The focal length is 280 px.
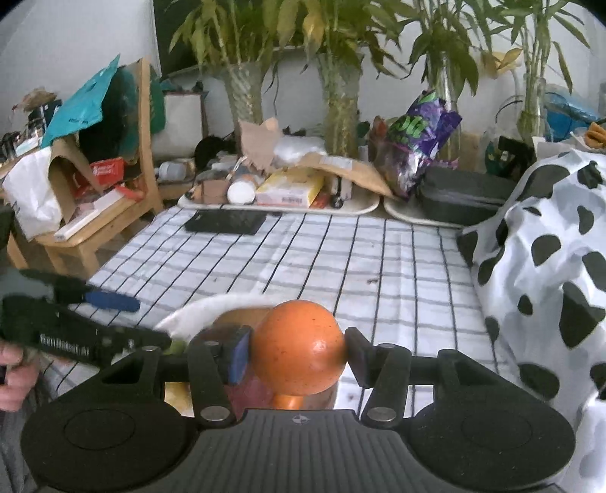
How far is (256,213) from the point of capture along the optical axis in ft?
1.671

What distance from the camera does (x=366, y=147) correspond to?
0.820 m

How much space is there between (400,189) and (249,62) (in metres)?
0.439

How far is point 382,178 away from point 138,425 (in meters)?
0.531

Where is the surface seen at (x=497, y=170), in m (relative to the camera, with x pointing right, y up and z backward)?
(0.415, 0.196, -0.469)

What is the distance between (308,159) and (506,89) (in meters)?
0.917

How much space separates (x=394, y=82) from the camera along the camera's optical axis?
0.847 metres

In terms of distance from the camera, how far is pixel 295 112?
1.042 metres

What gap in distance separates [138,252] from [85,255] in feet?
1.243

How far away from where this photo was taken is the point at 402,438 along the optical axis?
0.049 meters

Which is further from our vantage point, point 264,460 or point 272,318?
point 272,318

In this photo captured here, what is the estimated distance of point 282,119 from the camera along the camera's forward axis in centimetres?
107.3

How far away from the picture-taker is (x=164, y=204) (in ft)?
3.285

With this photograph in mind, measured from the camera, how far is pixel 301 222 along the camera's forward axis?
0.485 m

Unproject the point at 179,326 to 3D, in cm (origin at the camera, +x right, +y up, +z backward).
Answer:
(-13.0, -6.7, -28.3)

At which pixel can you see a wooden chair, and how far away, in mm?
(113,212), 739 mm

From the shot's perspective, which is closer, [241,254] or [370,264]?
[370,264]

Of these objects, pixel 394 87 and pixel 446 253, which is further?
pixel 394 87
